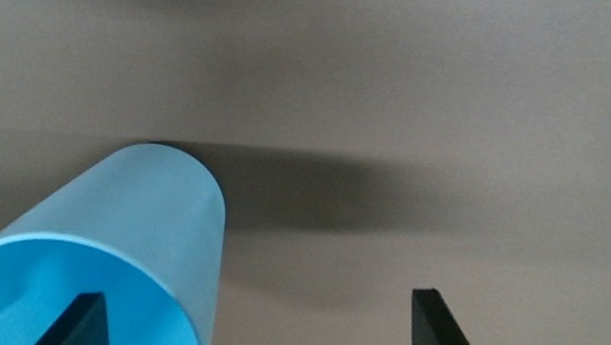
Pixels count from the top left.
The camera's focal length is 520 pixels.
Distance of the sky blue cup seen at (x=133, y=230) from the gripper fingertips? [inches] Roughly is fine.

It measures 2 inches.

